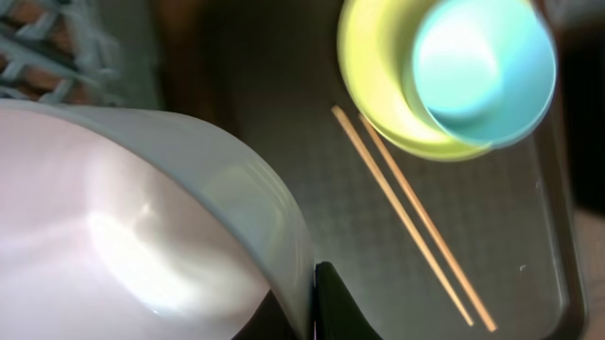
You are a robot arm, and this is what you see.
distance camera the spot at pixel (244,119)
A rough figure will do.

~26 centimetres

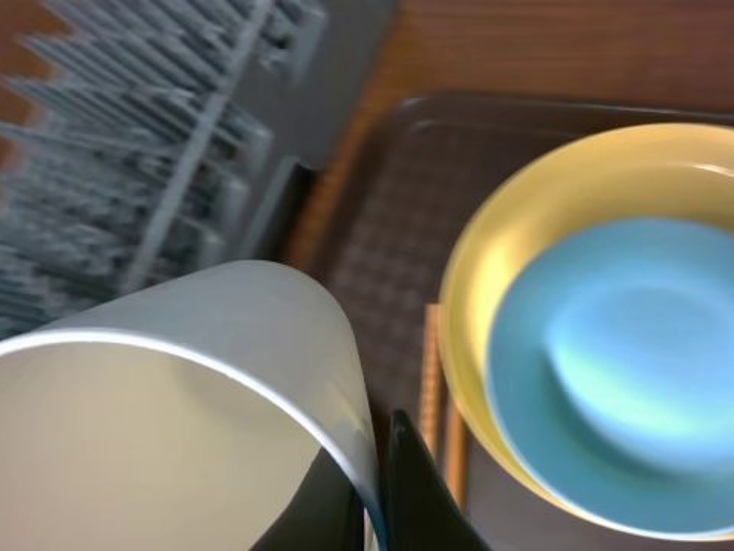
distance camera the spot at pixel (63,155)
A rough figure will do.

~58 centimetres

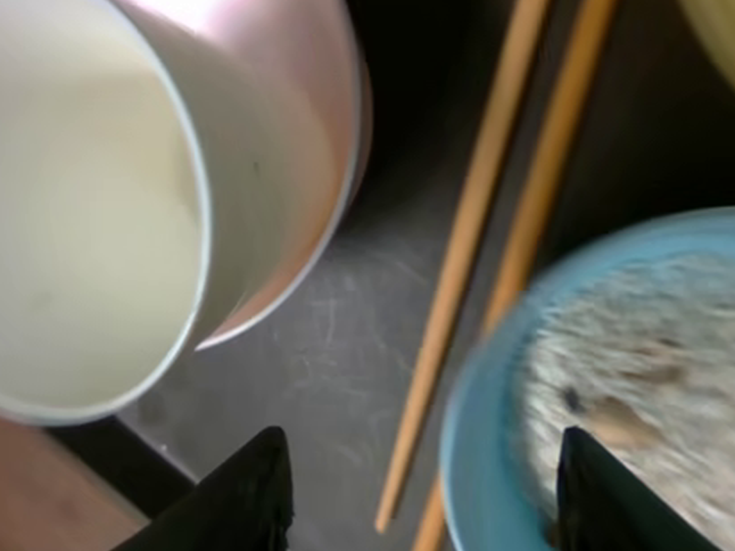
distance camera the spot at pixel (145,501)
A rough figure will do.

~22 centimetres

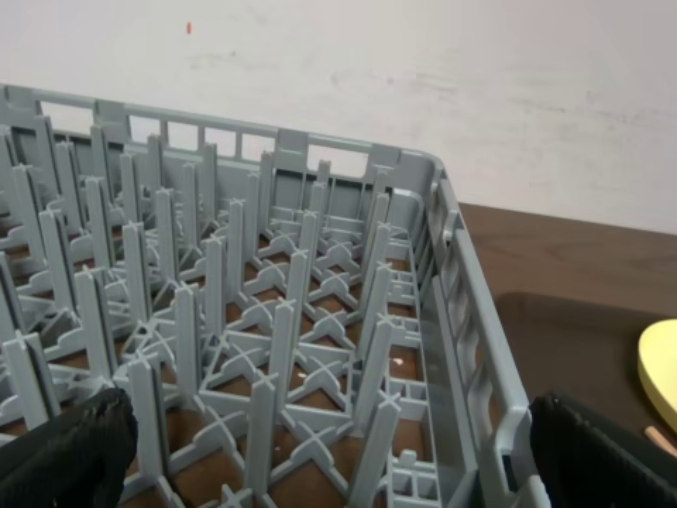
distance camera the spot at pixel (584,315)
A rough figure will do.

~43 centimetres

